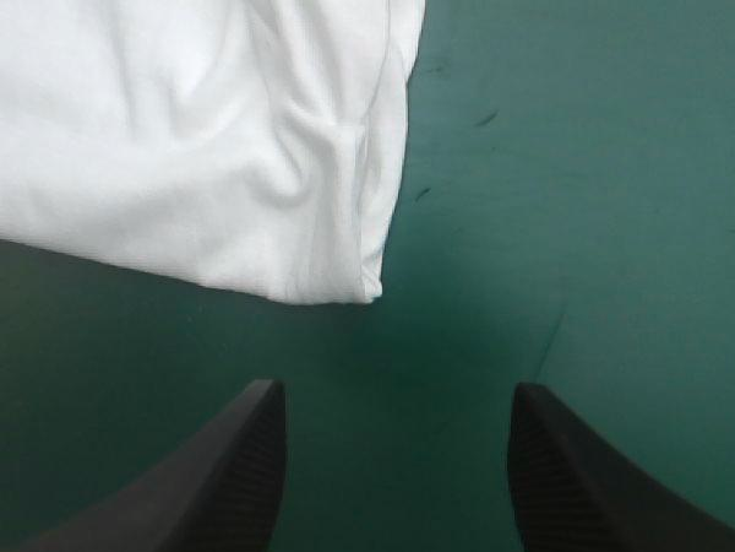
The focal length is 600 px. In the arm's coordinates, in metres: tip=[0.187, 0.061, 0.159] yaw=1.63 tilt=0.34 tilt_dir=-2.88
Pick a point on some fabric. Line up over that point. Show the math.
Fabric: pixel (213, 144)
Going straight down, the gripper lands at: (410, 356)
Gap right in the image ≈ -0.063 m
Gap up in the image ≈ 0.068 m
Image right, in the arm's axes = (cos(yaw), sin(yaw)) = (cos(1.63), sin(1.63)) = (-0.059, 0.998)
Image up, in the arm's axes = (-sin(yaw), cos(yaw)) = (-0.998, -0.059)
Move = gap right · image right + gap up · image up = -0.063 · (-0.059, 0.998) + 0.068 · (-0.998, -0.059) = (-0.064, -0.067) m
New position = tip + move = (0.187, 0.061) + (-0.064, -0.067) = (0.123, -0.006) m
Distance to move = √((-0.064)² + (-0.067)²) = 0.093 m
Lined up to begin with (within 0.02 m)? 0.093 ≥ 0.02, so no
